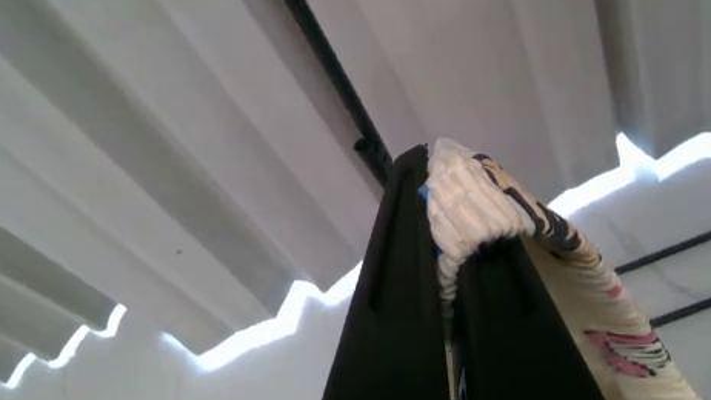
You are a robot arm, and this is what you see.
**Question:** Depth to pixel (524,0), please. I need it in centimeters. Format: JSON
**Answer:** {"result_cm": 91.4}

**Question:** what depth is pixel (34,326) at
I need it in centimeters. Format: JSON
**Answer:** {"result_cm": 158.1}

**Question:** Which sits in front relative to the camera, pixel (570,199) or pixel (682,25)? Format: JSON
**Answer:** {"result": "pixel (682,25)"}

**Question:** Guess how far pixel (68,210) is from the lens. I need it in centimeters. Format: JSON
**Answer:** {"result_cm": 112.8}

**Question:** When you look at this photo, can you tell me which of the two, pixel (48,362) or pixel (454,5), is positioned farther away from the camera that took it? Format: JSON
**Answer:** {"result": "pixel (48,362)"}

